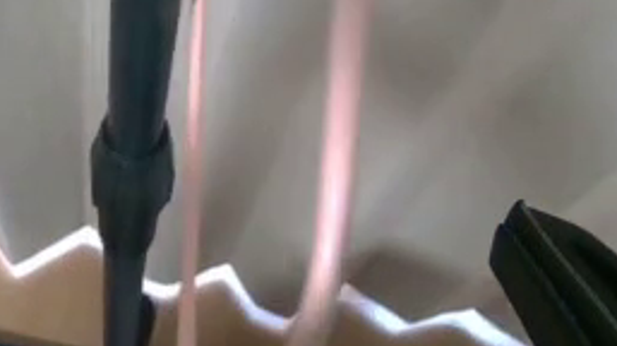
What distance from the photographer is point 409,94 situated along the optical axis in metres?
0.632

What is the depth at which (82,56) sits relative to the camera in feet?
2.286

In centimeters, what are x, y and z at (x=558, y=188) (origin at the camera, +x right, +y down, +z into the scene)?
(21.8, 1.7, 75.7)

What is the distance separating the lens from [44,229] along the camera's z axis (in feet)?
3.271

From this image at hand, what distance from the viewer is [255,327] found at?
111.4 centimetres

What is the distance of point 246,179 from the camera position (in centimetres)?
79.6

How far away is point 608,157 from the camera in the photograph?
699 millimetres

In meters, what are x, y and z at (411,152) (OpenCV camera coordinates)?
(0.084, -0.016, 0.711)

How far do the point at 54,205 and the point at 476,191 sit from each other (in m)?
0.507

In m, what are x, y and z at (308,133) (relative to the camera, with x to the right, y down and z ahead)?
(-0.004, -0.034, 0.705)

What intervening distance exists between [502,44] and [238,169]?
29.6 centimetres

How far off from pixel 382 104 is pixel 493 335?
25.09 inches

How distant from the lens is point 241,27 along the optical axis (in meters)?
0.570

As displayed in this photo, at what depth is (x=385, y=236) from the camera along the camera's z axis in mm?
889

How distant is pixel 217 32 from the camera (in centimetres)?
57.6

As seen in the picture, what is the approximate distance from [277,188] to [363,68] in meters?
0.241
